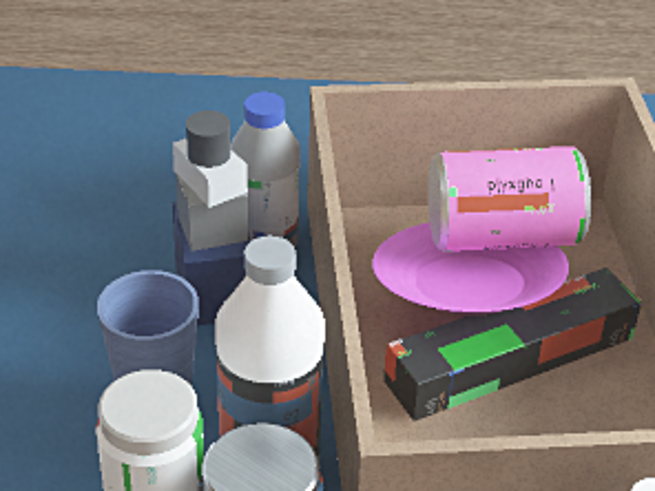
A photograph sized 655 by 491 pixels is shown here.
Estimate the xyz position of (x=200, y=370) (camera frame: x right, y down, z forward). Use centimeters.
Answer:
(-9.3, 9.2, 100.2)

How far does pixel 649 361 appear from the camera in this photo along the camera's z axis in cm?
101.7

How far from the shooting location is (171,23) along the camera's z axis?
265.9 centimetres

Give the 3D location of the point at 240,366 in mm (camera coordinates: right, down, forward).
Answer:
(-53, 74, 834)

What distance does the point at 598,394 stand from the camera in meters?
0.99

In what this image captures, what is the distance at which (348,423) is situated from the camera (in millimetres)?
856

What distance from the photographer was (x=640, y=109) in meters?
1.06

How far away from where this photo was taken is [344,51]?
259.8 cm

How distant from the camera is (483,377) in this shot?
971mm

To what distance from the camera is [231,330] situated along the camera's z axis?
2.726ft

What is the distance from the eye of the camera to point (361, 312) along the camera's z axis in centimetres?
104.9

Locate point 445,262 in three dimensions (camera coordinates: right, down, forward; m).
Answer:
(0.091, 0.013, 1.052)
